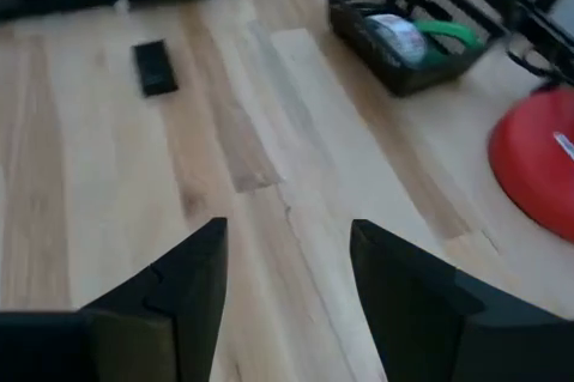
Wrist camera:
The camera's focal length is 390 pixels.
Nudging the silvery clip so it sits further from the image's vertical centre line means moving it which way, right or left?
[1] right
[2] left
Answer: 1
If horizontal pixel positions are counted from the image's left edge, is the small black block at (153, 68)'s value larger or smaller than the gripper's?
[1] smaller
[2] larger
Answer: 1
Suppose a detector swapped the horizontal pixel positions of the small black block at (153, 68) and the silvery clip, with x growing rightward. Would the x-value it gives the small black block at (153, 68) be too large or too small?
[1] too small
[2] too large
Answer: 2
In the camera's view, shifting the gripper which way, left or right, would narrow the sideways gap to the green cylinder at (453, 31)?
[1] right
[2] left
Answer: 1
